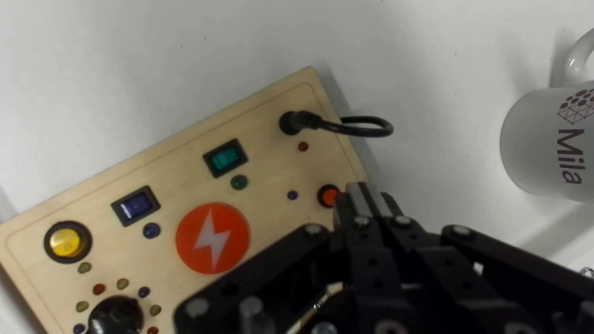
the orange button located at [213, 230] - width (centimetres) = 4.0
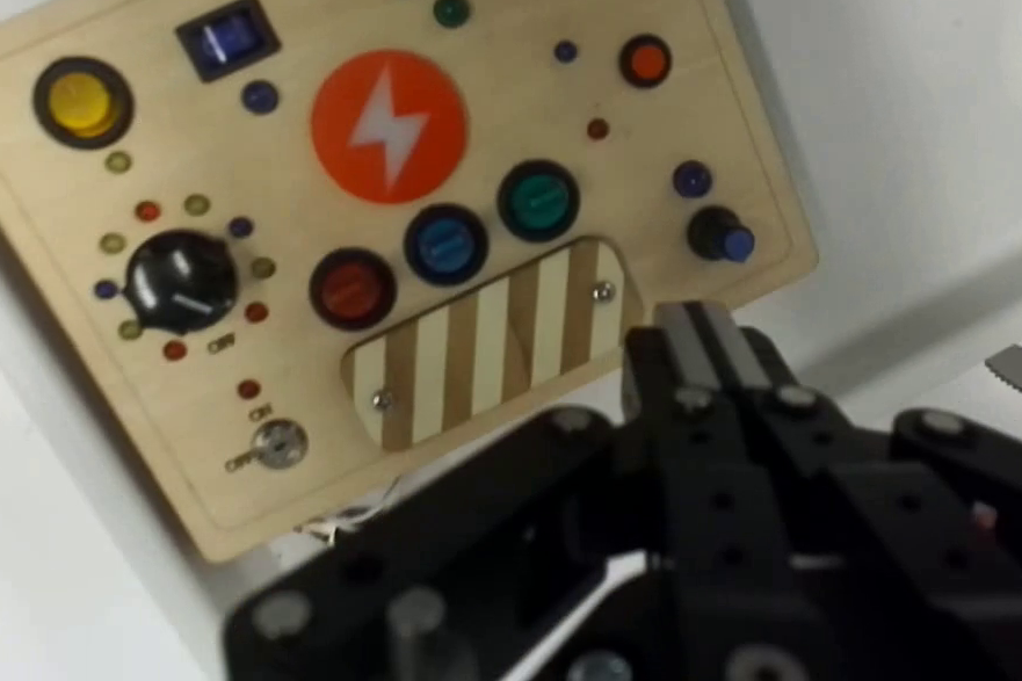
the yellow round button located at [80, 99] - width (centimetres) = 1.5
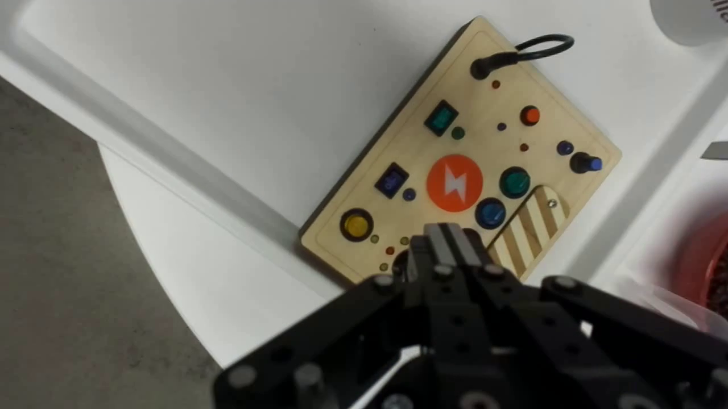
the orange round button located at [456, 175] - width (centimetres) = 3.9
